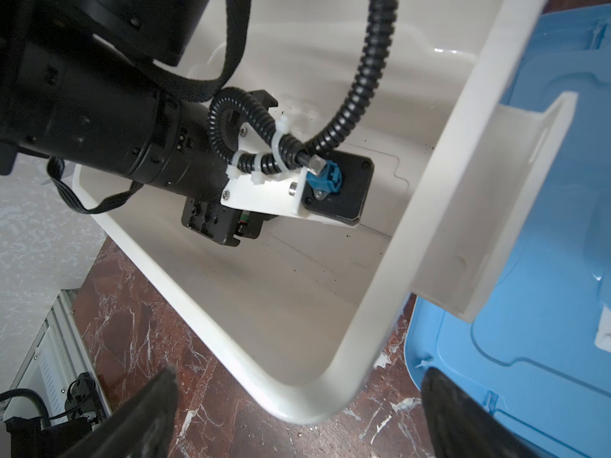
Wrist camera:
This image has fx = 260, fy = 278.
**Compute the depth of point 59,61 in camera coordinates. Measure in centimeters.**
10.1 centimeters.

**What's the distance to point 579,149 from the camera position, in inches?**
8.6 inches.

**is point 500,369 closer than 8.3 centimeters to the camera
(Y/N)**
N.

